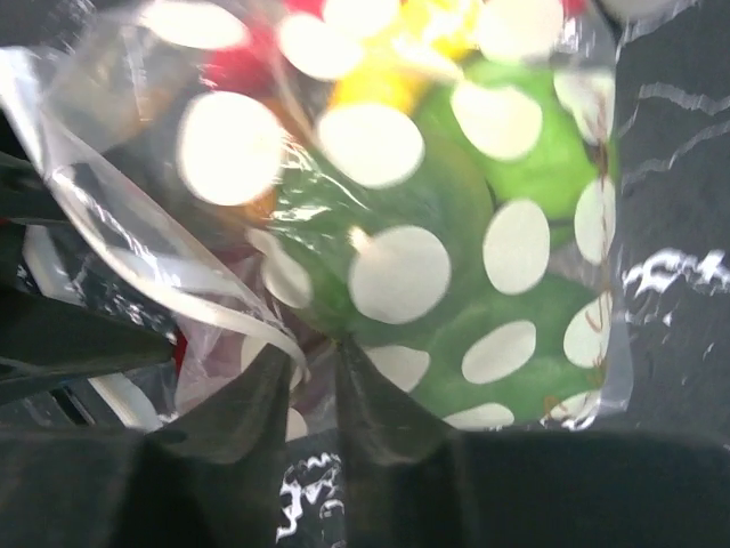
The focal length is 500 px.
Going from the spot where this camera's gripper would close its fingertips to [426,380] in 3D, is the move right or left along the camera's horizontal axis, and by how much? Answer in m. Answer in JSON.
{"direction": "right", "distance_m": 0.035}

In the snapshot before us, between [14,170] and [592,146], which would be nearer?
[14,170]

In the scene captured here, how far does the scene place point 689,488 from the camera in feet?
0.111

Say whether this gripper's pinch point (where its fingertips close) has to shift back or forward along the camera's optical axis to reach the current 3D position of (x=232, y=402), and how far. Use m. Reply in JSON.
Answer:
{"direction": "back", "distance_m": 0.058}

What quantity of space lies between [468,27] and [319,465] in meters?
0.221

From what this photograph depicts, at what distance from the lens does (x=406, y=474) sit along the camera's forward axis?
44 mm

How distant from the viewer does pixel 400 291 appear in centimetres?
14.4

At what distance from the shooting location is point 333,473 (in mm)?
268

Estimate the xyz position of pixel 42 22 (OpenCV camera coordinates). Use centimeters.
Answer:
(-18.9, -14.8, 27.3)

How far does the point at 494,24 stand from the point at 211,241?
0.346ft

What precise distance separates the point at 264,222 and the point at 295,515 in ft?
0.671

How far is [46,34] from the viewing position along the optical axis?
0.895 ft

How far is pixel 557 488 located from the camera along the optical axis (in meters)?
0.033

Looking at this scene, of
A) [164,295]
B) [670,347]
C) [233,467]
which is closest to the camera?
[233,467]

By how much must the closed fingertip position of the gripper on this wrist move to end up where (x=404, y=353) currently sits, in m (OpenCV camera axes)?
(0.028, 0.003, 0.002)

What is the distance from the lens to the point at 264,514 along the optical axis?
79 millimetres

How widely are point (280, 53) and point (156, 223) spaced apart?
0.058 metres

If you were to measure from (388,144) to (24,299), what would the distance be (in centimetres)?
18.0

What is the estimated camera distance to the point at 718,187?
0.241 m

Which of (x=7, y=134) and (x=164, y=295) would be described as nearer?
(x=164, y=295)

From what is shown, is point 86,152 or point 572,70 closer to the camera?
point 86,152

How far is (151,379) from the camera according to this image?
0.269m

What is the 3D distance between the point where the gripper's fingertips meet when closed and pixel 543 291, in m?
0.074

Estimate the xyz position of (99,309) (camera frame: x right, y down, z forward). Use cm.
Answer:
(-15.7, 2.1, 27.8)

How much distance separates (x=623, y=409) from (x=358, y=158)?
19.7cm

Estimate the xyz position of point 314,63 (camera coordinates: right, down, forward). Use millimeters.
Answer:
(-14, -58, 136)

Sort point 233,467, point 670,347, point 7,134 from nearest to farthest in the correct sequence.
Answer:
point 233,467
point 7,134
point 670,347
